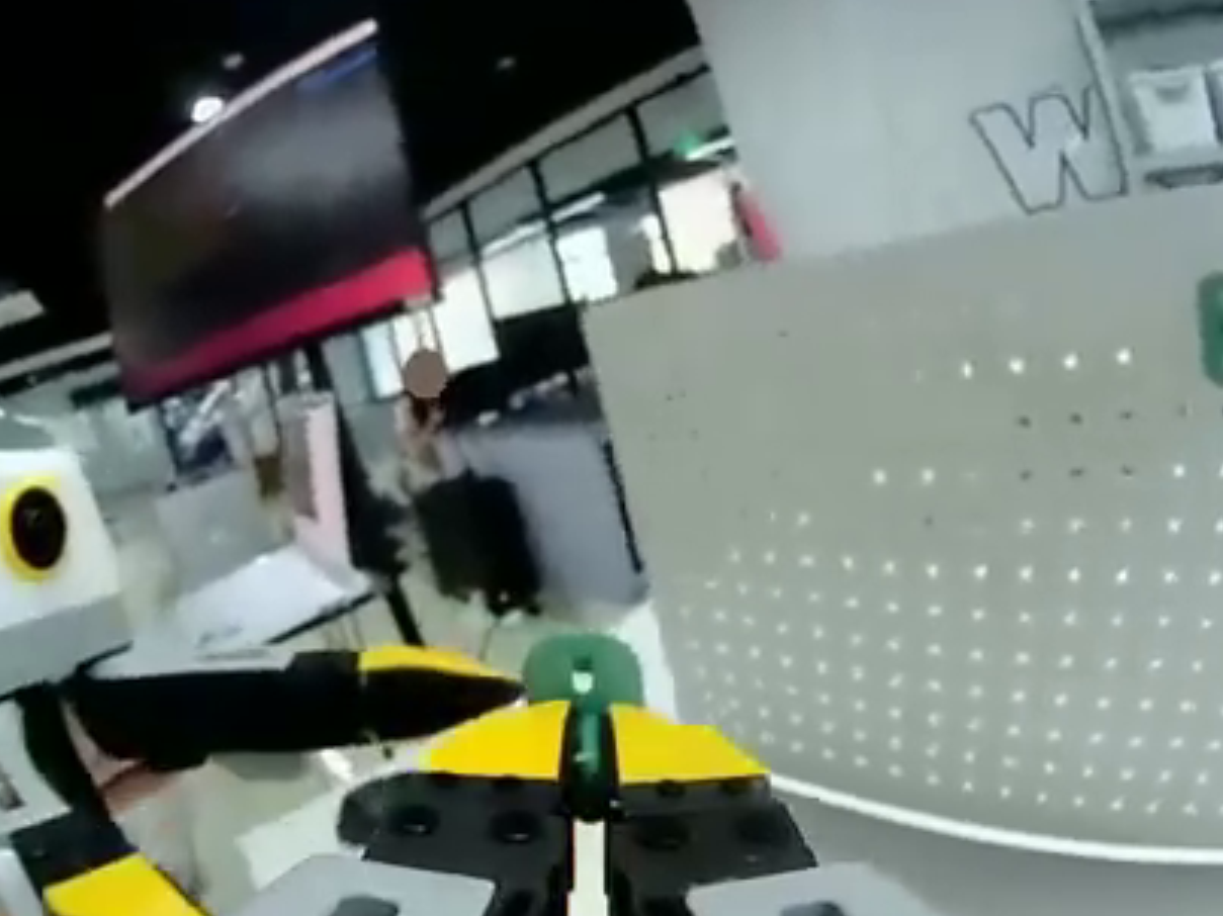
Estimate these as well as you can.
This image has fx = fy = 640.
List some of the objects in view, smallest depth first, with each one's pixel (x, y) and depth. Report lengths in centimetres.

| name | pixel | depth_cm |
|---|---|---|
| large television screen | [283, 219] | 67.5 |
| black suitcase | [474, 532] | 266.9 |

